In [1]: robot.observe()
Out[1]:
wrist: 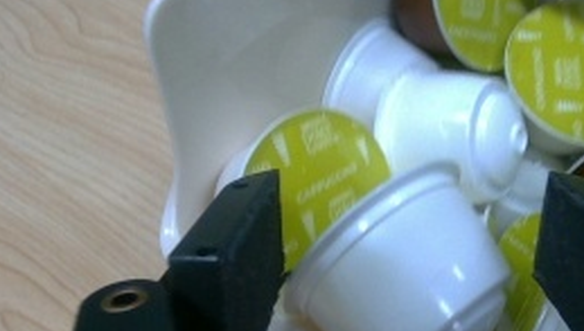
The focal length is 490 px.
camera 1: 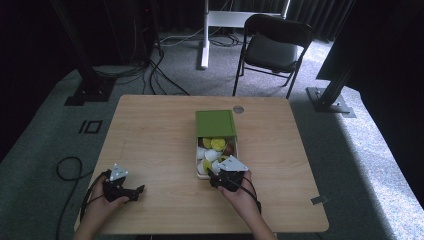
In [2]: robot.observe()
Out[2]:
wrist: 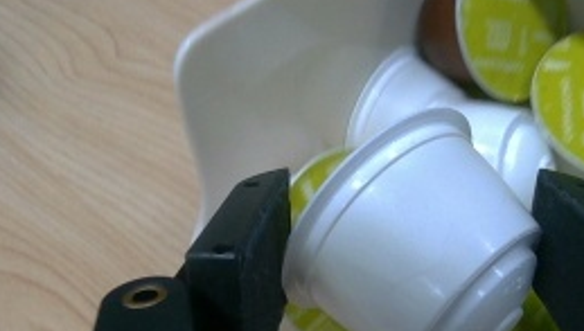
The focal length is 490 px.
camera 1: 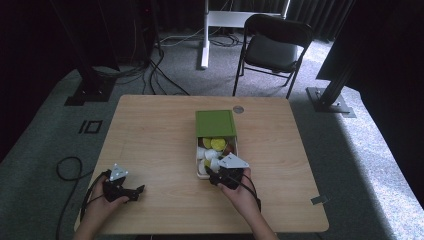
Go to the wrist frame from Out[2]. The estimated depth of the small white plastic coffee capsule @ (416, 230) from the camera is 76 mm.
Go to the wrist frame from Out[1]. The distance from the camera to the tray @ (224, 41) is 124 mm.
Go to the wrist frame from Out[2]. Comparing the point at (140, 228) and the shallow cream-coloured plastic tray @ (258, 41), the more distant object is the point at (140, 228).
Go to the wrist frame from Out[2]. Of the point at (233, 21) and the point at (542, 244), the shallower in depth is the point at (542, 244).
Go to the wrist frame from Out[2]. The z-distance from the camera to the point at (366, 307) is 78 mm.
